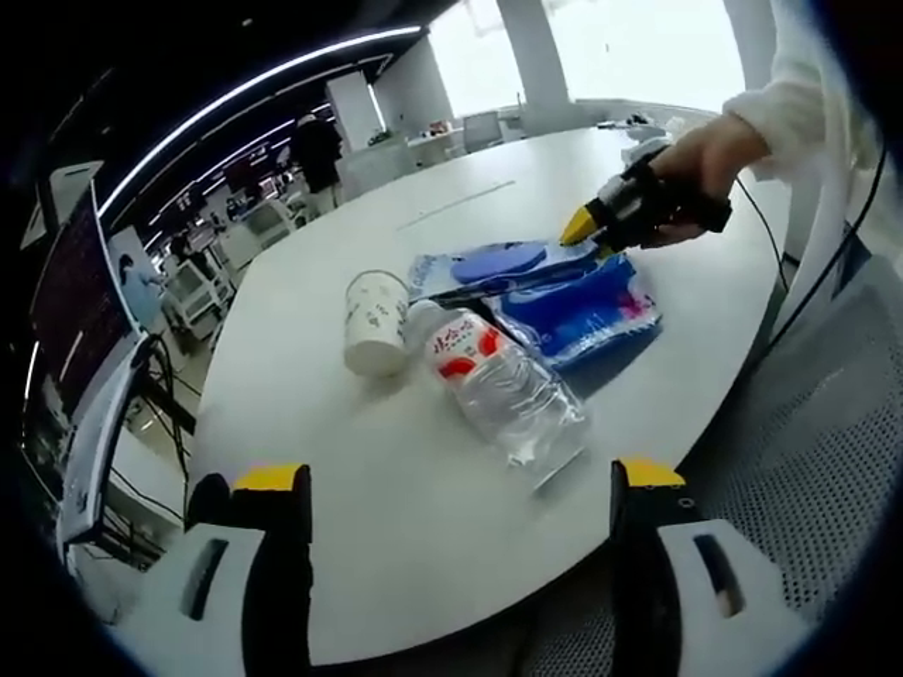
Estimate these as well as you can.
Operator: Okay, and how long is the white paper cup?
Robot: roughly 9.4 cm
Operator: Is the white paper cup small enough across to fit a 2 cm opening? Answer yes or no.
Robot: no
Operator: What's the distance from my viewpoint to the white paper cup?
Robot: roughly 25.0 cm
